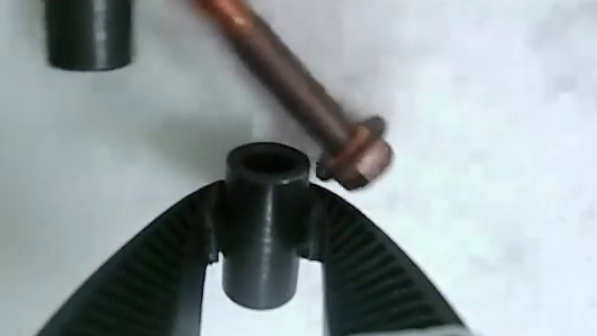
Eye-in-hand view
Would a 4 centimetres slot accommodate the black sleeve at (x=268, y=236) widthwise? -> Yes.
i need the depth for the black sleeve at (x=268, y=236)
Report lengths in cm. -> 11.6 centimetres.
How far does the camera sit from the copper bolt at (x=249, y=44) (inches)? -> 4.4 inches.
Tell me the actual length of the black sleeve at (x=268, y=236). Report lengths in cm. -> 4.0 centimetres.
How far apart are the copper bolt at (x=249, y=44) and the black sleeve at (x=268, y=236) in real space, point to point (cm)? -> 4.4 centimetres.
